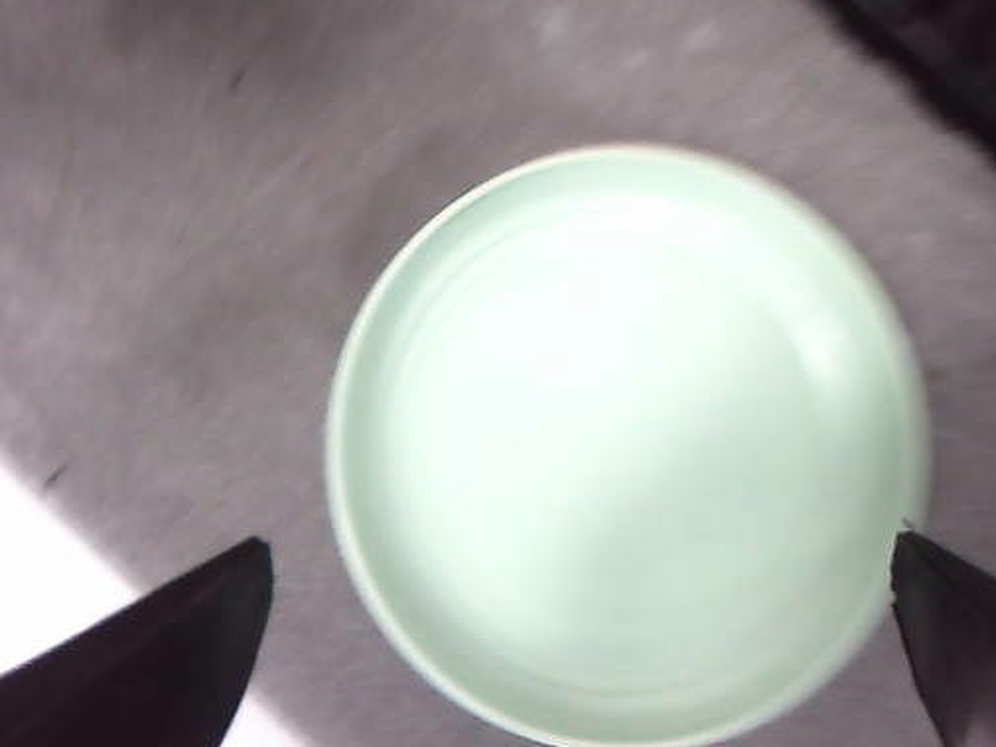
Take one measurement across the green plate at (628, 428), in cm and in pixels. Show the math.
True size ~ 20.5 cm
Edge pixels: (328, 449), (925, 449)
Size in the image = 925 - 328 = 597 px
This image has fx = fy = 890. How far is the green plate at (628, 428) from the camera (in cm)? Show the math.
Distance = focal length * true size / size in the image = 890 * 20.5 / 597 = 30.6 cm
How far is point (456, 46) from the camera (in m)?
0.361
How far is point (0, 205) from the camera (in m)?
0.327
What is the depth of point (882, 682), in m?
0.327
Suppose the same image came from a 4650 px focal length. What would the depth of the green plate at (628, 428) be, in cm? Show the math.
Distance = focal length * true size / size in the image = 4650 * 20.5 / 597 = 159.7 cm
